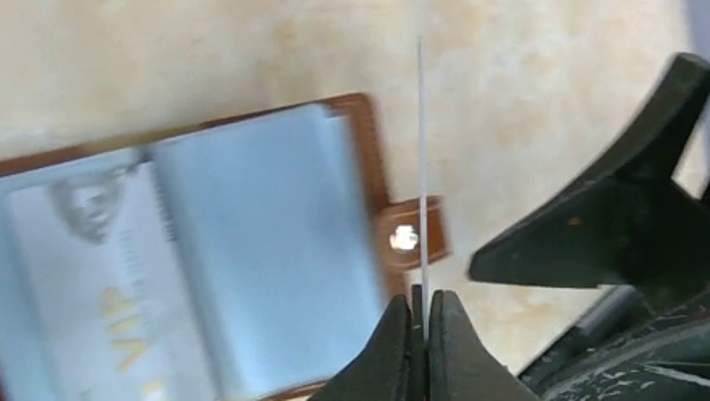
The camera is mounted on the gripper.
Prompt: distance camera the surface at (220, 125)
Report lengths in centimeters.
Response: 24.0 cm

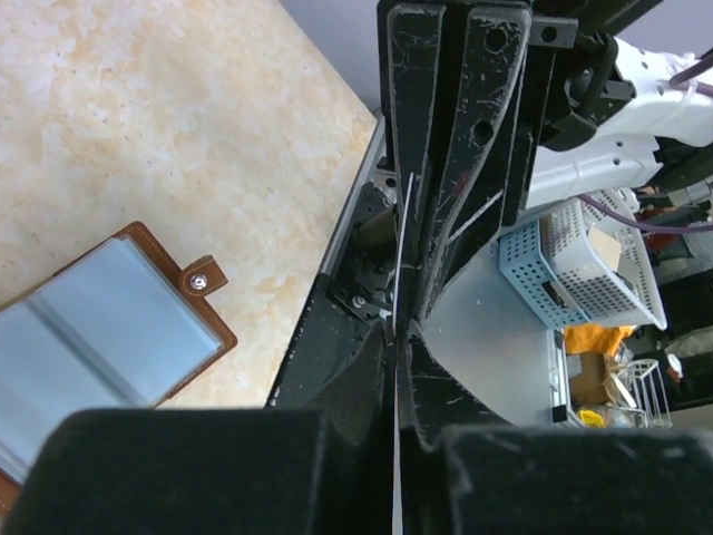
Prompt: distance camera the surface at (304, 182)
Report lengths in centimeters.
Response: 53.7 cm

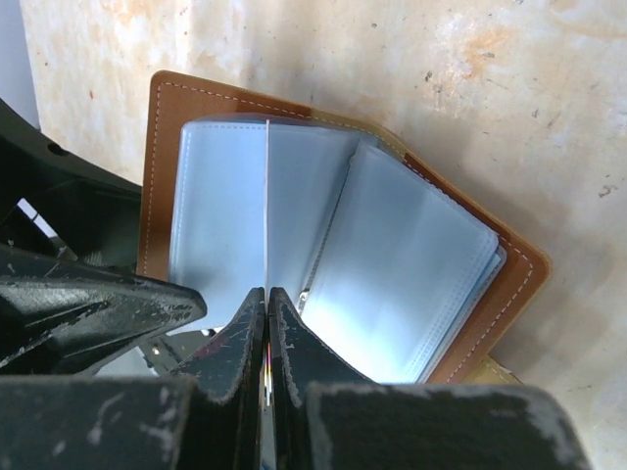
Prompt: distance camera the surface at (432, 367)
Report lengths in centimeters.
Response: 14.3 cm

